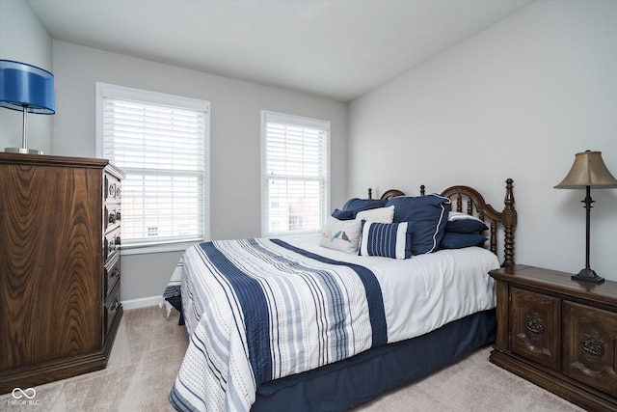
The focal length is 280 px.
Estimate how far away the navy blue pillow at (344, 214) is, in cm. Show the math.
Opposite edges: (331, 213), (355, 216)
Real size: about 25.2 cm
Size in pixels = sqrt((355 - 331)^2 + (216 - 213)^2) = 24 px
Distance = focal length * real size / size in pixels = 280 * 25.2 / 24 = 294.0 cm
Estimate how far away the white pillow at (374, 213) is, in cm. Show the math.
Opposite edges: (356, 214), (394, 214)
Real size: about 33.0 cm
Size in pixels = 394 - 356 = 38 px
Distance = focal length * real size / size in pixels = 280 * 33.0 / 38 = 243.2 cm
